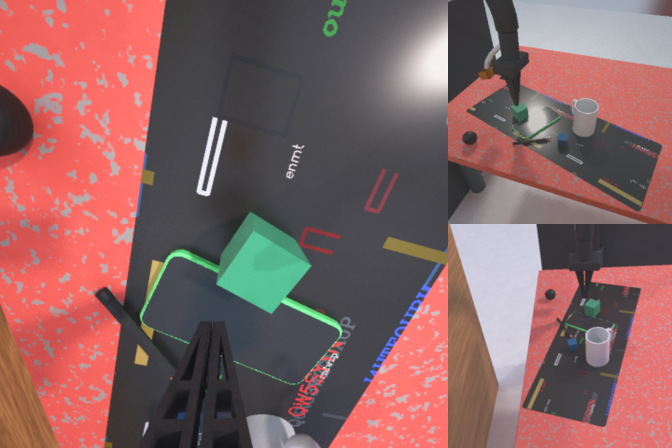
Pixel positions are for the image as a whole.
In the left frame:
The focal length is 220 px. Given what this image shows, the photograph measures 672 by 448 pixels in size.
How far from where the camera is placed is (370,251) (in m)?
0.157

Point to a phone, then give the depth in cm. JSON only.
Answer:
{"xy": [249, 326], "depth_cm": 17.5}

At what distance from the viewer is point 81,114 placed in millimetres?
143

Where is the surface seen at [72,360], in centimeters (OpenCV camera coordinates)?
(-13.2, 12.1, 20.9)

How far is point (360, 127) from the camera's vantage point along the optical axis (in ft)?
0.432

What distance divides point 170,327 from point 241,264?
0.097 m

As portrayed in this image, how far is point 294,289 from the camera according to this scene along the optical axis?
6.74 inches

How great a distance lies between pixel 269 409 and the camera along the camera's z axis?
0.215 metres

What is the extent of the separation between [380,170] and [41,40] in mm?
215

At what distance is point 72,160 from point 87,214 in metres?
0.037

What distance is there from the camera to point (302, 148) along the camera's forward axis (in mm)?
138

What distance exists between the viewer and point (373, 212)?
14.7 cm

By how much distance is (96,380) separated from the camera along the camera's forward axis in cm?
21.6

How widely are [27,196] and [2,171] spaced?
0.067 feet

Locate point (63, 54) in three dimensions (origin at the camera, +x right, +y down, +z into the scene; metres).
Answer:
(-0.089, -0.096, 0.134)

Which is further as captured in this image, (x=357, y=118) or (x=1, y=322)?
(x=1, y=322)

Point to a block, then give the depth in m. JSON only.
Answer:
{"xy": [262, 263], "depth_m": 0.123}

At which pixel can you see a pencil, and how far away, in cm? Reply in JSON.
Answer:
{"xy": [135, 331], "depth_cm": 18.4}
